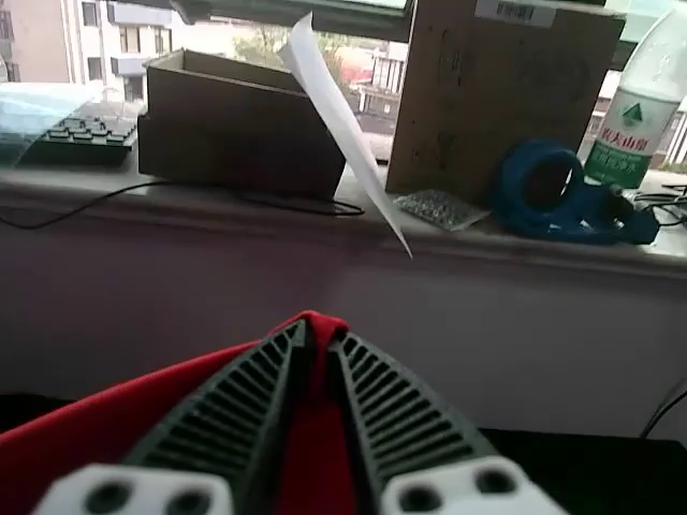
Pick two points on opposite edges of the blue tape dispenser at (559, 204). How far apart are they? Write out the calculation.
Actual size ≈ 12.9 cm
Edges: (504, 162), (611, 243)
Size in the image = √((611 - 504)² + (243 - 162)²) = 134 px
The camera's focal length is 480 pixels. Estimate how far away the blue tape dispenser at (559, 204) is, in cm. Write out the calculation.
Depth = focal length × actual size / size in the image = 480 × 12.9 / 134 = 46.2 cm
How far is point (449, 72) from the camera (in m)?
0.445
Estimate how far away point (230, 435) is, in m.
0.089
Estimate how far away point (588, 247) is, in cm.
46.6
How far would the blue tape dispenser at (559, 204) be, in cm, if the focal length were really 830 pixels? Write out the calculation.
Depth = focal length × actual size / size in the image = 830 × 12.9 / 134 = 79.9 cm
